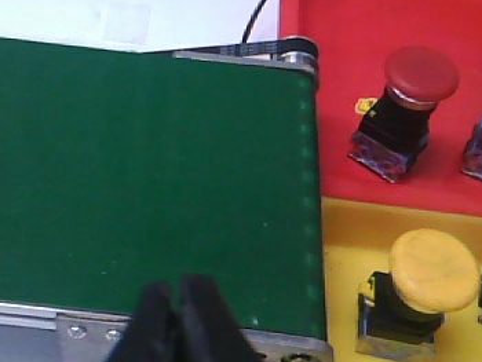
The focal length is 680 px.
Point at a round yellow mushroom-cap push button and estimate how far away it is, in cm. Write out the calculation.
Location: (434, 270)
Endpoints: (427, 229), (441, 312)
Span in pixels = sqrt((441 - 427)^2 + (312 - 229)^2) = 84 px
Actual span ≈ 3.6 cm
Depth = focal length * actual span / span in pixels = 680 * 3.6 / 84 = 29.1 cm
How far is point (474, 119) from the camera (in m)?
0.441
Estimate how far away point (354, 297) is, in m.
0.360
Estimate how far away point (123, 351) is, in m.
0.088
